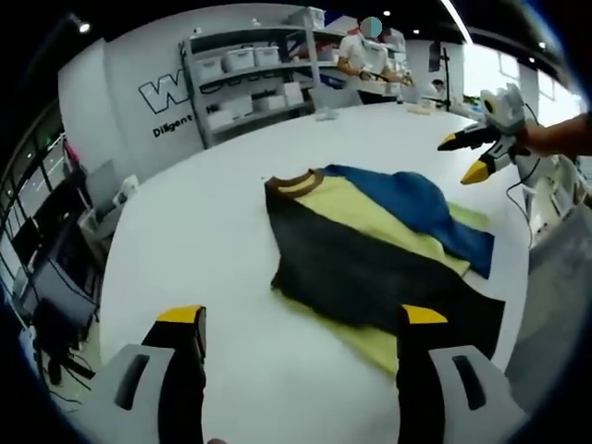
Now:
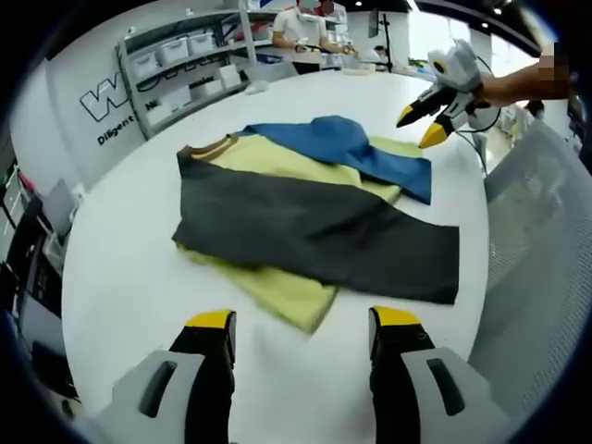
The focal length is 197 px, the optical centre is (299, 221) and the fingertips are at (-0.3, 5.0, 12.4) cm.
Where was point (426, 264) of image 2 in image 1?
[477, 332]
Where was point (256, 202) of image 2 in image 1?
[358, 264]
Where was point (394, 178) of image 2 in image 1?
[467, 254]
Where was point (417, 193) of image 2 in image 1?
[480, 268]
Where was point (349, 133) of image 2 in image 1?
[432, 199]
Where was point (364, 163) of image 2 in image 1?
[446, 235]
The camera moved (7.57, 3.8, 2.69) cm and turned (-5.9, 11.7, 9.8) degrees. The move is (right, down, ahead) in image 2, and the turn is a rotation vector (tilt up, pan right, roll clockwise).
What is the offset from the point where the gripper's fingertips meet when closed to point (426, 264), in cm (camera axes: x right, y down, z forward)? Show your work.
Match in image 1: (477, 332)
Lens distortion: too large to triangulate
Depth: about 14.7 cm
Right of the camera: about 11.4 cm
Down from the camera: about 3.8 cm
Offset = (right, down, depth) - fingertips = (11.4, 3.8, 14.7) - (-0.3, 5.0, 12.4) = (11.7, -1.2, 2.3) cm
Between the fingers? no
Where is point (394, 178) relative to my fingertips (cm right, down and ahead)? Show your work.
Match in image 1: (467, 254)
Lens distortion: too large to triangulate
Depth: about 21.4 cm
Right of the camera: about 11.5 cm
Down from the camera: about -5.2 cm
Offset = (right, down, depth) - fingertips = (11.5, -5.2, 21.4) - (-0.3, 5.0, 12.4) = (11.8, -10.2, 9.0) cm
Between the fingers? no
